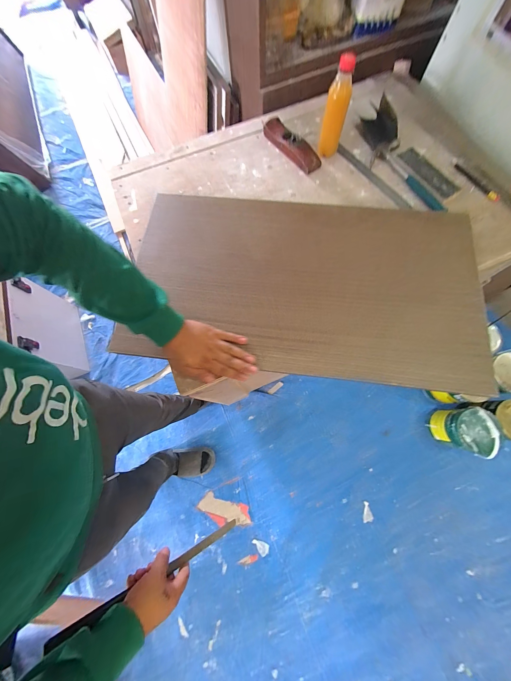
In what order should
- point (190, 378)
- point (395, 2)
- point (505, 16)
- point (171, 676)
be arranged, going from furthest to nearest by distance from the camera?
1. point (171, 676)
2. point (395, 2)
3. point (505, 16)
4. point (190, 378)

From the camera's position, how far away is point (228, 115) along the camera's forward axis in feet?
2.912

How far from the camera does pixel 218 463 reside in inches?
43.84

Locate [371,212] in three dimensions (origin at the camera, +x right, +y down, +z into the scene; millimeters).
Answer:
(267, -295, 549)

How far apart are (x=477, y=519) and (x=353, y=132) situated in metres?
1.560

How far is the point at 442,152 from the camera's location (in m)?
0.612

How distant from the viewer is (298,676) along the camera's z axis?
0.896 meters

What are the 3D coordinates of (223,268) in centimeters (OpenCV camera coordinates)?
(-7.0, -16.0, 52.8)

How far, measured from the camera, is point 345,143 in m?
0.630

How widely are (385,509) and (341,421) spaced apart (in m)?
0.402

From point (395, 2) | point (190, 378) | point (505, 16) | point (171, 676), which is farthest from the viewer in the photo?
point (171, 676)

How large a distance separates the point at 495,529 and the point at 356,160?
154.9 cm

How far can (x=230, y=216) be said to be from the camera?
1.870ft

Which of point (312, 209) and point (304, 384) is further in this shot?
point (304, 384)

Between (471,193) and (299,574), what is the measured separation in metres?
1.437

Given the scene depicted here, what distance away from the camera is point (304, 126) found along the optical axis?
71.3 cm

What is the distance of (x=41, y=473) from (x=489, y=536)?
1606 mm

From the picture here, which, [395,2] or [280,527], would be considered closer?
[395,2]

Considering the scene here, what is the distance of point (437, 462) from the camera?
1.100 m

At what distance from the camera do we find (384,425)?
116.2 centimetres

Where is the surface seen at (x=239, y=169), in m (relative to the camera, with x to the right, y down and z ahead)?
(-0.041, -0.454, 0.633)

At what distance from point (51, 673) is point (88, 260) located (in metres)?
0.505
